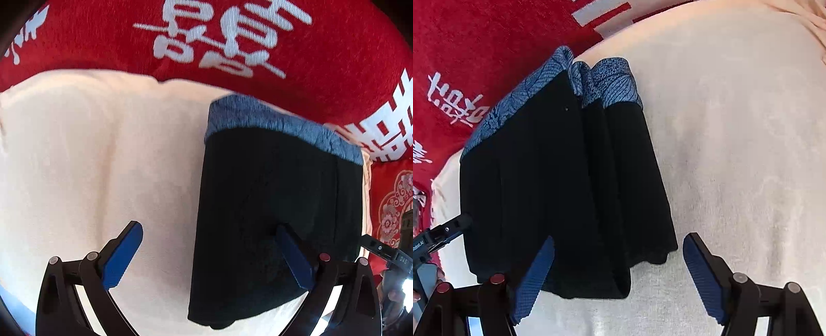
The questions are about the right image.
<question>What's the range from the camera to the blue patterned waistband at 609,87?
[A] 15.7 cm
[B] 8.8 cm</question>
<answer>A</answer>
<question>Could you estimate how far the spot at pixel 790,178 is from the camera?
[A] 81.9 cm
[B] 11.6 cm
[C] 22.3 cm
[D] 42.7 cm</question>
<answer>B</answer>
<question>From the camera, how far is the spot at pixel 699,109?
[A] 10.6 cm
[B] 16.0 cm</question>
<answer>B</answer>
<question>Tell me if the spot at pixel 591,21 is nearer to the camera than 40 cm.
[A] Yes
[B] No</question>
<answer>A</answer>
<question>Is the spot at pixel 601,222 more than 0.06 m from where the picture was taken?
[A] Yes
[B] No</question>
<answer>A</answer>
